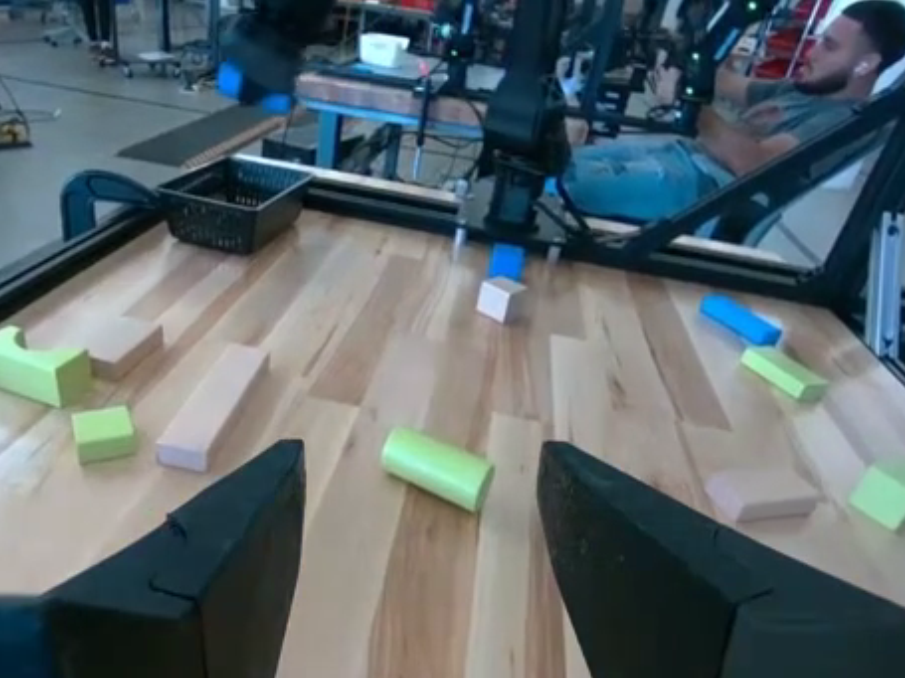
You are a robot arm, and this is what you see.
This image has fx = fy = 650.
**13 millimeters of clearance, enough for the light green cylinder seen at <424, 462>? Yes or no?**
no

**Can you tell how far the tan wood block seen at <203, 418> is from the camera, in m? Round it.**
0.39 meters

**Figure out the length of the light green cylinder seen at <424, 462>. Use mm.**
64 millimeters

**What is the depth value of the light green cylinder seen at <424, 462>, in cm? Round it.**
37 centimeters

